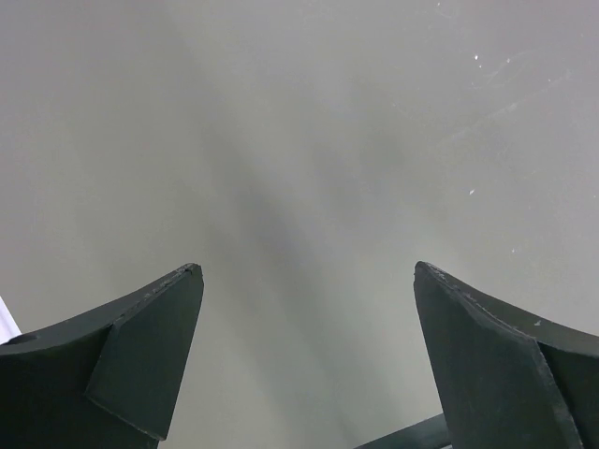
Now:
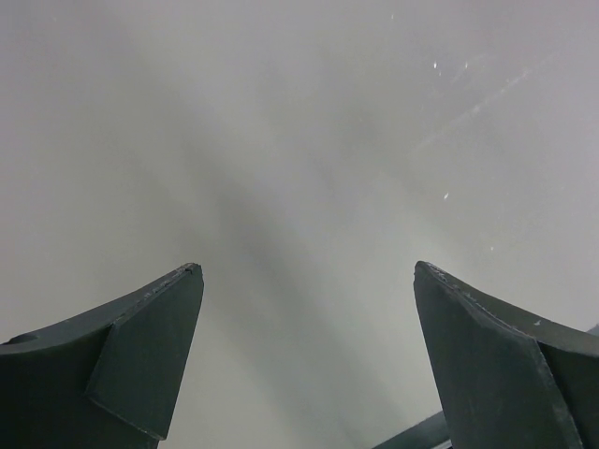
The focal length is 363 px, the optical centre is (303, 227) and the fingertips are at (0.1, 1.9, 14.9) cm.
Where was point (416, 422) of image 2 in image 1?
[413, 422]
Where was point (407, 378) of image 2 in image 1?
[411, 374]
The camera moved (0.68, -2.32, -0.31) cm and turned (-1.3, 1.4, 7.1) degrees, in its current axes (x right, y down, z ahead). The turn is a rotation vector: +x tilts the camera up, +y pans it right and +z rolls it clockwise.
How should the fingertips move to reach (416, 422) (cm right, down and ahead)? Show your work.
In image 1: (413, 422)
Lens distortion: small
Without the rotation = (413, 422) rotated by (1.3, -1.4, -7.1) degrees = (424, 396)
Disparity in y = 396 - 422 = -26 px
Pixels from centre = 396 - 227 = 169 px
Depth = (focal length · move down - pixels from centre · move ahead) / disparity = (363 · (-2.32) - 169 · (-0.31)) / (-26) = (-842.16 - (-52.39)) / (-26) = -789.77 / (-26) = 30.4 cm
Right of the camera ≈ 9.5 cm
Down from the camera ≈ 16.6 cm
From the fingertips = (right, down, depth) - fingertips = (9.5, 16.6, 30.4) - (0.1, 1.9, 14.9) = (9.4, 14.7, 15.5) cm
Between the fingers? no
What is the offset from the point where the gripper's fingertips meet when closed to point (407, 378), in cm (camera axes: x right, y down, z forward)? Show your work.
In image 1: (411, 374)
Lens distortion: small
Without the rotation = (411, 374) rotated by (1.3, -1.4, -7.1) degrees = (417, 350)
Disparity in y = 350 - 378 = -28 px
Pixels from centre = 350 - 227 = 123 px
Depth = (focal length · move down - pixels from centre · move ahead) / disparity = (363 · (-2.32) - 123 · (-0.31)) / (-28) = (-842.16 - (-38.13)) / (-28) = -804.03 / (-28) = 28.7 cm
Right of the camera ≈ 8.3 cm
Down from the camera ≈ 12.1 cm
From the fingertips = (right, down, depth) - fingertips = (8.3, 12.1, 28.7) - (0.1, 1.9, 14.9) = (8.2, 10.2, 13.8) cm
Between the fingers? no
